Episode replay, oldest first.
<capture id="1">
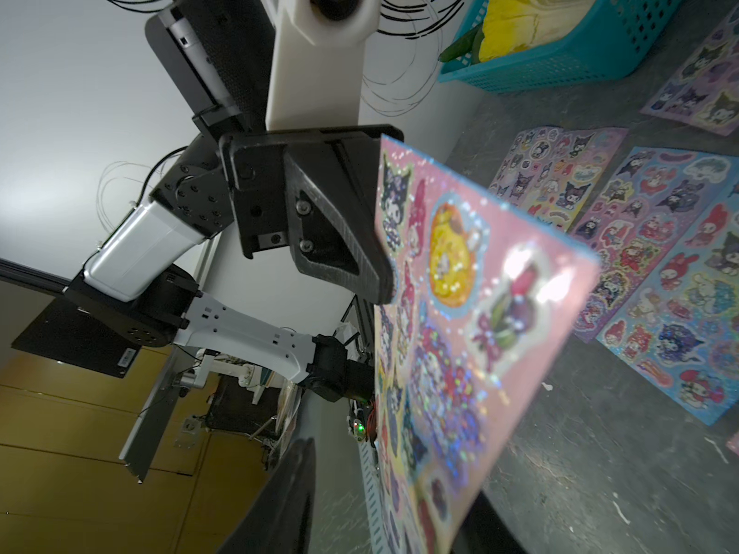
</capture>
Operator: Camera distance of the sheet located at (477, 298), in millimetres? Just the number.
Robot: 56
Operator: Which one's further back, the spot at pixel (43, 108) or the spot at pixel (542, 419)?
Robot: spot at pixel (43, 108)
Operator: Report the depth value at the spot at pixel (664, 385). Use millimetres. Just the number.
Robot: 222
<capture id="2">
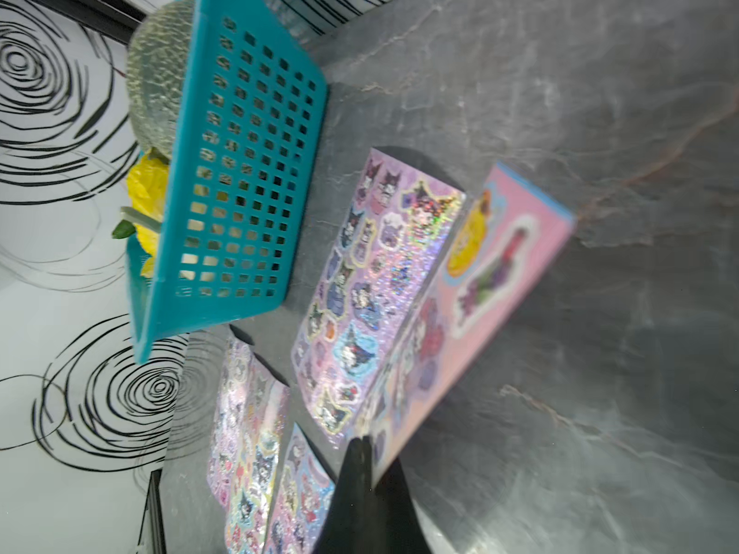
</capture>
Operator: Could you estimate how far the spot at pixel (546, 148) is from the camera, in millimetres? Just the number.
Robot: 125
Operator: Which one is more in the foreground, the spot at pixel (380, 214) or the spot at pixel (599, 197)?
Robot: spot at pixel (599, 197)
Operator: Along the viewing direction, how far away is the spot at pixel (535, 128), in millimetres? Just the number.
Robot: 129
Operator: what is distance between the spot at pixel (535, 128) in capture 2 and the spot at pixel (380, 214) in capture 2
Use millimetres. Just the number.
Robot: 93
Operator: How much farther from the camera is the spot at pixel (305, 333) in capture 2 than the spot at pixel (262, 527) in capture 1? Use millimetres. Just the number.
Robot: 187
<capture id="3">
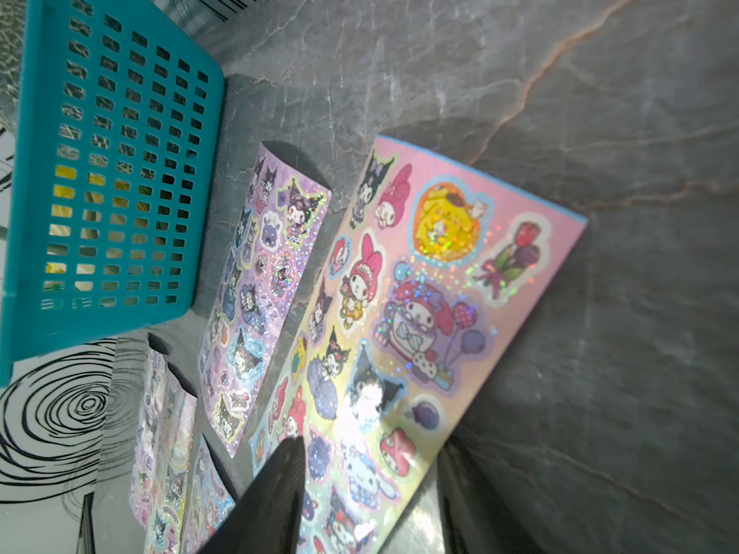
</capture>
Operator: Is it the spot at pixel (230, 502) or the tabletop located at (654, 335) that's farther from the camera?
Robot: spot at pixel (230, 502)
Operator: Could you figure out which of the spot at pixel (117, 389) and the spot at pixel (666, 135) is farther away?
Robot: spot at pixel (117, 389)
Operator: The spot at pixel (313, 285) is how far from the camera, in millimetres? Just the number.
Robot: 153
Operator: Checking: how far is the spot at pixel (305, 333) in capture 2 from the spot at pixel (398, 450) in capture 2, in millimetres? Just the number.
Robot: 182
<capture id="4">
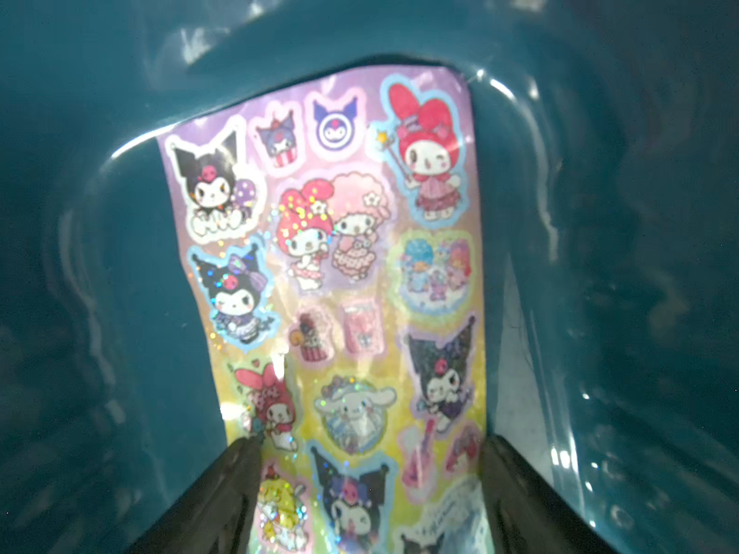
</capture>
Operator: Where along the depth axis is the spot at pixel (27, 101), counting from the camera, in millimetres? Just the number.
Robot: 63
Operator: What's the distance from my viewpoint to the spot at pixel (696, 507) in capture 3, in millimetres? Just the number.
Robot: 62
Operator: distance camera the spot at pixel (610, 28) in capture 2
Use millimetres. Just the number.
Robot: 112
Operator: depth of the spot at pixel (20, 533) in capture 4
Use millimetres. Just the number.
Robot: 68
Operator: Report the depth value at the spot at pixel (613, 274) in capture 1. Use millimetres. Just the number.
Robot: 280
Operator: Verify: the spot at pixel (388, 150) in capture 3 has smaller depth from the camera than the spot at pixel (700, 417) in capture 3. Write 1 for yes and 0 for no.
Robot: 0
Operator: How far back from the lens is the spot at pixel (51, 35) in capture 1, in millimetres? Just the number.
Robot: 536
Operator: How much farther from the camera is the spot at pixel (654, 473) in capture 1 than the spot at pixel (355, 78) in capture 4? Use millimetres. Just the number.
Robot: 138
